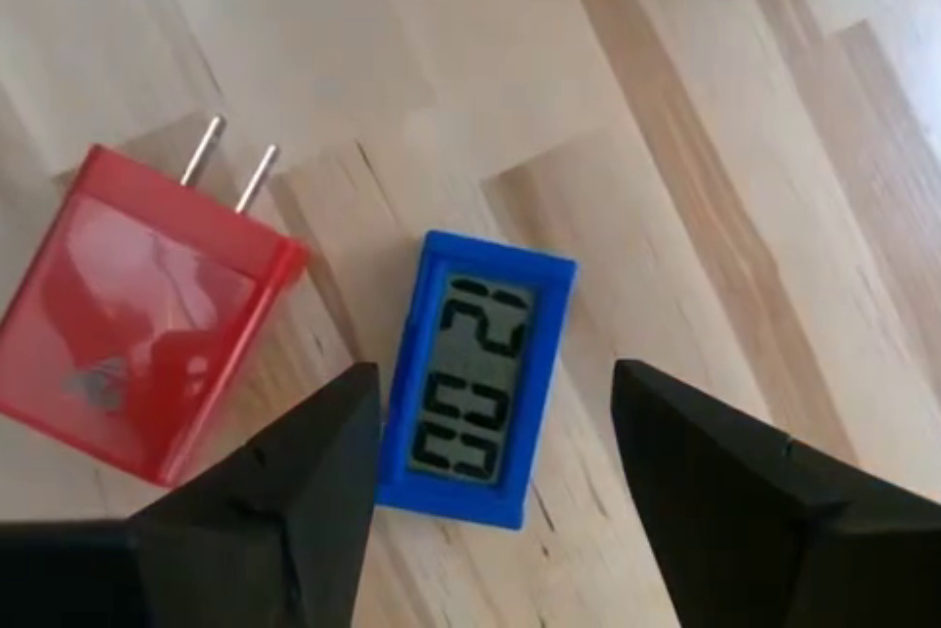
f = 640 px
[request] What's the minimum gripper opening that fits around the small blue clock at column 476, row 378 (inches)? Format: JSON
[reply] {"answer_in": 1.2}
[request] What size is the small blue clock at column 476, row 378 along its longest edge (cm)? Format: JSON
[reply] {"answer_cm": 5.8}
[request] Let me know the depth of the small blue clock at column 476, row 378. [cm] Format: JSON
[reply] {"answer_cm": 13.4}
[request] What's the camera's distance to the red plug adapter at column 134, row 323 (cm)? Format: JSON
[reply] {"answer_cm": 11.5}
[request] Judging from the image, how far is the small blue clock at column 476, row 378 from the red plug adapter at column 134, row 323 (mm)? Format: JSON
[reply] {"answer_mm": 67}
